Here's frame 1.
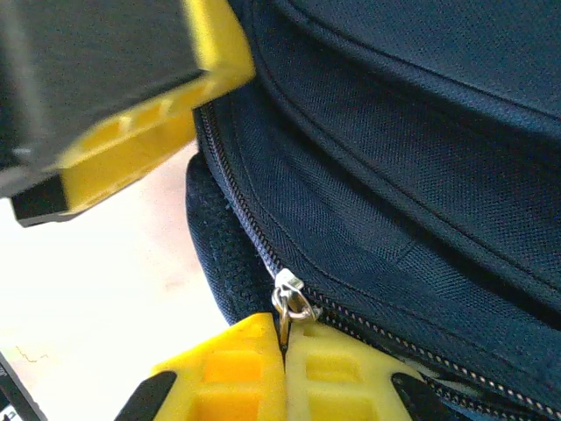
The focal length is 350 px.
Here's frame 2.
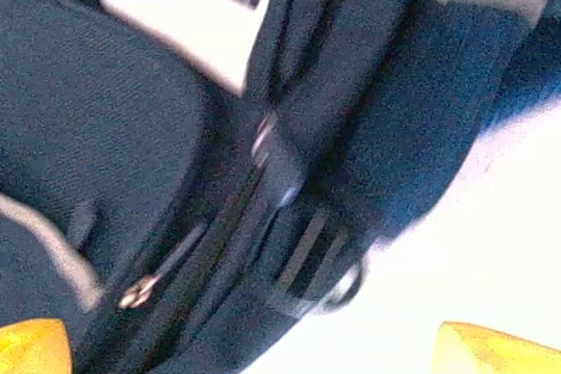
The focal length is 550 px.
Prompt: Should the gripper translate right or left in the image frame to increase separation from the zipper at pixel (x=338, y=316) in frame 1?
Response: left

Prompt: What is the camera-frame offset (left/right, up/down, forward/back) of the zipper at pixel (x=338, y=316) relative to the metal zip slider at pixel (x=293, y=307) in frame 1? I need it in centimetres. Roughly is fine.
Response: right 1 cm; down 0 cm; back 0 cm

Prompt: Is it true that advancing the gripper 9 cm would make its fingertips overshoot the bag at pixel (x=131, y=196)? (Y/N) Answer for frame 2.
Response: N

